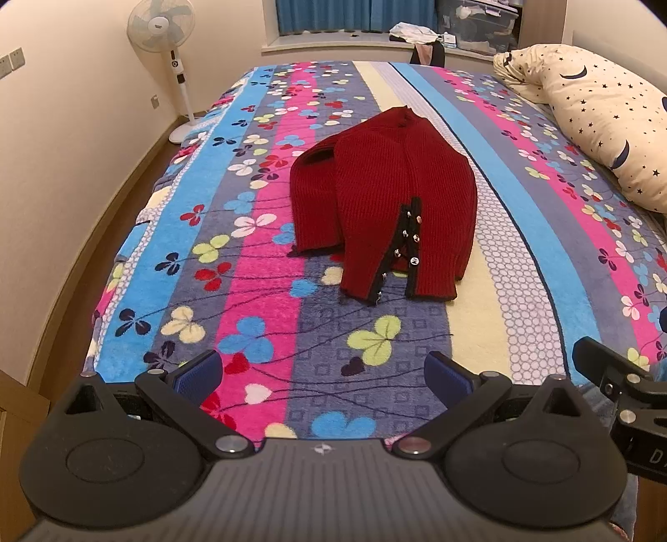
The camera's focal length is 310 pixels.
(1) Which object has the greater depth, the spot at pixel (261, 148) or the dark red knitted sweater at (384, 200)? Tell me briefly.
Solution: The more distant is the spot at pixel (261, 148).
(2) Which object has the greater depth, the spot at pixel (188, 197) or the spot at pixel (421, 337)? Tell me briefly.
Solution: The more distant is the spot at pixel (188, 197).
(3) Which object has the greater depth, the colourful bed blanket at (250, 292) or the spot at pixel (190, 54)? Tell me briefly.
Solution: The more distant is the spot at pixel (190, 54).
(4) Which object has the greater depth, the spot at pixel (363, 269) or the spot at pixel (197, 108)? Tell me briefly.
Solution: The more distant is the spot at pixel (197, 108).
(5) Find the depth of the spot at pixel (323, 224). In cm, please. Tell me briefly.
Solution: Estimated at 52.0 centimeters.
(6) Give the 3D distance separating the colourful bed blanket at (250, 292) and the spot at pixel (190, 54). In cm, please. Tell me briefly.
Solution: Somewhere around 209.7 centimeters.
